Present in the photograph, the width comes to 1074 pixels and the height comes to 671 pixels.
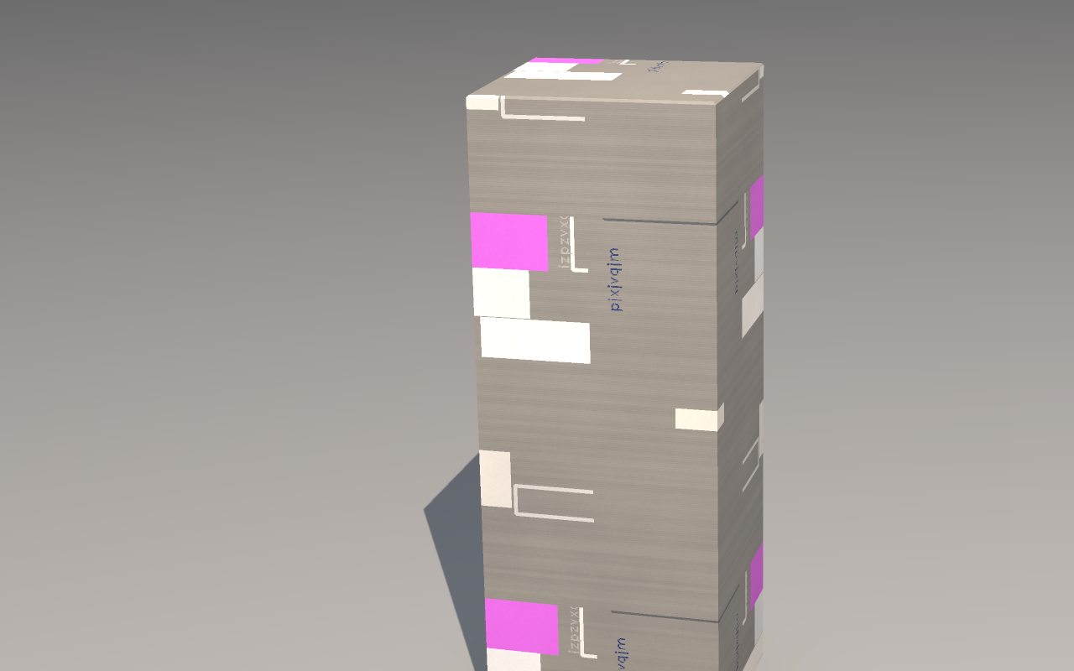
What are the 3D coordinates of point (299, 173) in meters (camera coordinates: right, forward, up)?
(-0.166, 1.547, 0.113)

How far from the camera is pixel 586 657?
28.01 inches

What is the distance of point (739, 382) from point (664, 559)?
61 mm

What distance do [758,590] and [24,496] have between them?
13.68 inches

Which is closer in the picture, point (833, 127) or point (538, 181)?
point (538, 181)

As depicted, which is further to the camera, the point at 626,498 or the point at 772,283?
the point at 772,283

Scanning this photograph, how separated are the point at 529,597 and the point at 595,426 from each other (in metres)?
0.06

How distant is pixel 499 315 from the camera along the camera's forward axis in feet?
2.25

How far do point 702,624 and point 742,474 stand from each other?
5.2cm

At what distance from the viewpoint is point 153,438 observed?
1.01 meters

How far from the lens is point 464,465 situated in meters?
0.96

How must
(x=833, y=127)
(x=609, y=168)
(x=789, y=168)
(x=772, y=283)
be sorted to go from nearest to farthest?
1. (x=609, y=168)
2. (x=772, y=283)
3. (x=789, y=168)
4. (x=833, y=127)

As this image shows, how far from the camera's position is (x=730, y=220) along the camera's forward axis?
2.218ft

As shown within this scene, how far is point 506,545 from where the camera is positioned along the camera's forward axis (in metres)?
0.71

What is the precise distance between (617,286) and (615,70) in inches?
3.02

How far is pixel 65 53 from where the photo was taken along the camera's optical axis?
2.09 meters

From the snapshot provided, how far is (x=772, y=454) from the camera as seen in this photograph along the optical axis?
96.5 centimetres

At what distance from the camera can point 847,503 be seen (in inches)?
35.65

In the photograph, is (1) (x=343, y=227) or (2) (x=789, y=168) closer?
(1) (x=343, y=227)

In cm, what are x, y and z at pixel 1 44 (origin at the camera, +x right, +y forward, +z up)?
(-52.1, 215.4, 28.3)

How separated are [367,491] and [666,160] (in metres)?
0.32

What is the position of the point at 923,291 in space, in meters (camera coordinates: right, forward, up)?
(0.211, 1.209, 0.024)

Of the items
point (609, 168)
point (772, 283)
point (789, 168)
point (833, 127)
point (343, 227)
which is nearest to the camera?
point (609, 168)
